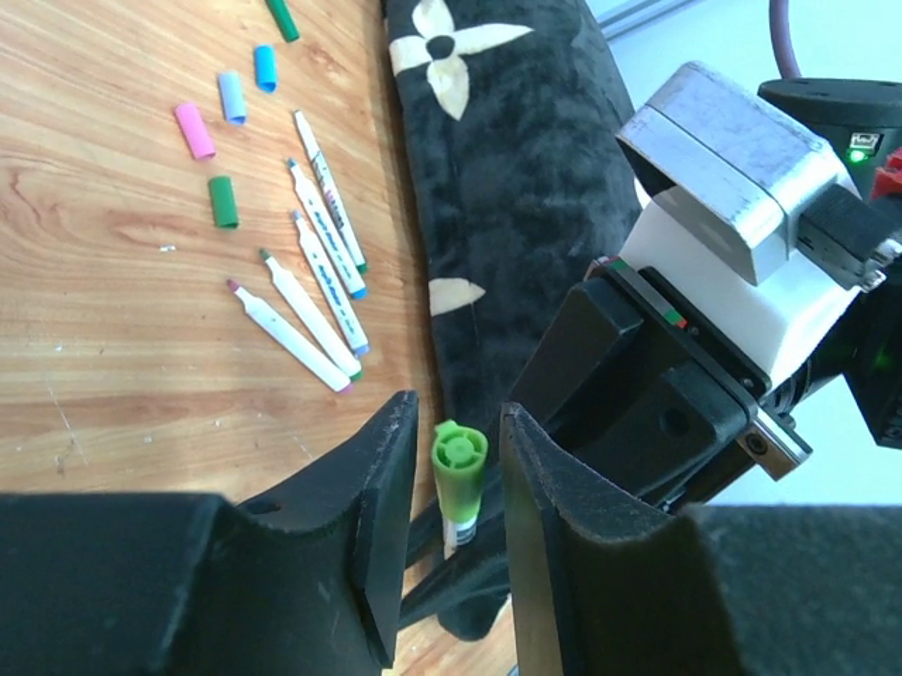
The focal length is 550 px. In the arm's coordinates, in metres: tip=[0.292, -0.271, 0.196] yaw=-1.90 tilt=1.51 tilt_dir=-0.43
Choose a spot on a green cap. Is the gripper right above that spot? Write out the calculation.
Green cap: at (458, 447)
Going straight down, the gripper lands at: (84, 503)
Error right in the image ≈ -0.010 m (measured parallel to the ground, though from here the point appears right of the landing spot)
Error up in the image ≈ -0.015 m (measured parallel to the ground, though from here the point appears above the landing spot)
Image right, in the arm's axes = (cos(yaw), sin(yaw)) = (cos(-1.90), sin(-1.90)) = (-0.323, -0.946)
Image up, in the arm's axes = (-sin(yaw), cos(yaw)) = (0.946, -0.323)
Move = error right * image right + error up * image up = -0.010 * (-0.323, -0.946) + (-0.015) * (0.946, -0.323) = (-0.011, 0.014) m
Goal = tip + move = (0.292, -0.271) + (-0.011, 0.014) = (0.281, -0.257) m
Length of the move = sqrt((-0.011)^2 + 0.014^2) = 0.018 m
Lined up (within 0.02 m)? 0.018 < 0.02, so yes
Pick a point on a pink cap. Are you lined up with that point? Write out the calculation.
Pink cap: at (189, 119)
Going straight down, the gripper lands at: (84, 503)
Error right in the image ≈ -0.034 m (measured parallel to the ground, though from here the point appears right of the landing spot)
Error up in the image ≈ 0.214 m
Image right, in the arm's axes = (cos(yaw), sin(yaw)) = (cos(-1.90), sin(-1.90)) = (-0.323, -0.946)
Image up, in the arm's axes = (-sin(yaw), cos(yaw)) = (0.946, -0.323)
Move = error right * image right + error up * image up = -0.034 * (-0.323, -0.946) + 0.214 * (0.946, -0.323) = (0.213, -0.037) m
Goal = tip + move = (0.292, -0.271) + (0.213, -0.037) = (0.505, -0.308) m
Length of the move = sqrt(0.213^2 + (-0.037)^2) = 0.216 m
Lined up (within 0.02 m)? 0.216 >= 0.02, so no
